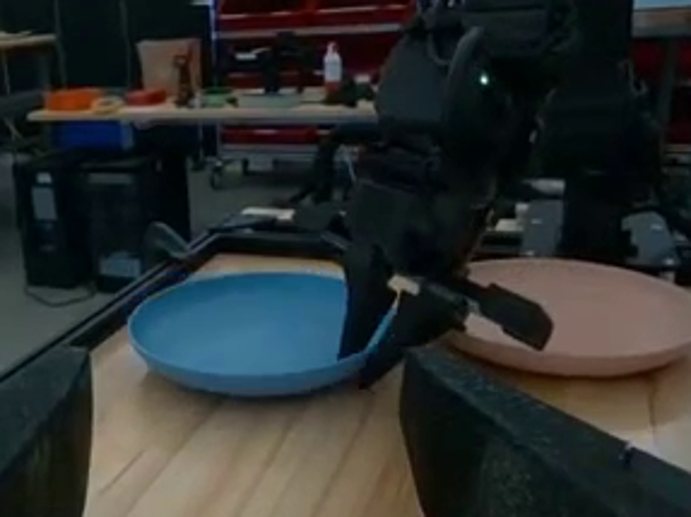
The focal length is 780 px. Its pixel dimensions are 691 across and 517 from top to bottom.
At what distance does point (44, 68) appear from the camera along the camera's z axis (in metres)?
3.852

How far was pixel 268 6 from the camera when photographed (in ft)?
11.952

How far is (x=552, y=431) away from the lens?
0.084 metres

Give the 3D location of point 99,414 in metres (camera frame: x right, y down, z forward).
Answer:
(-0.162, 0.104, 0.495)

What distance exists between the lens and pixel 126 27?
387.7 centimetres

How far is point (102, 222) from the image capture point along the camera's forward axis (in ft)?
11.169

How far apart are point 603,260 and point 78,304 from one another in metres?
2.735

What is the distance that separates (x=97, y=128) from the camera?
3.346 m

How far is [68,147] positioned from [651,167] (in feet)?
10.067

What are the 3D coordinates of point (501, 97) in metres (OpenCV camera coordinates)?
(0.089, -0.096, 0.488)

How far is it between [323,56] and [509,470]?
3616mm

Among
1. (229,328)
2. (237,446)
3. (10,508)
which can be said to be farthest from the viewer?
(229,328)

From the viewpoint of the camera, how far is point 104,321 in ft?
2.015

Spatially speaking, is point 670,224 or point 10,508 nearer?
point 10,508

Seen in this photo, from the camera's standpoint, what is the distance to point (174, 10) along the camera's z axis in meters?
3.811

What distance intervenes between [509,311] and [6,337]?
2.730 metres

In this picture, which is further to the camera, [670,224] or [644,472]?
[670,224]

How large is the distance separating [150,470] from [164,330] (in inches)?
6.92

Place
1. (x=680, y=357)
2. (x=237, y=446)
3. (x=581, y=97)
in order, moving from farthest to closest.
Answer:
(x=581, y=97), (x=680, y=357), (x=237, y=446)

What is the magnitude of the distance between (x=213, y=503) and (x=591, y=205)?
46.7cm

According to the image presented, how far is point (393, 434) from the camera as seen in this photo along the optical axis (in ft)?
1.586

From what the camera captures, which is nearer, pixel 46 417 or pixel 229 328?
pixel 46 417

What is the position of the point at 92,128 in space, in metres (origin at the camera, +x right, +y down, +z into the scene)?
(-1.130, -0.583, 3.344)
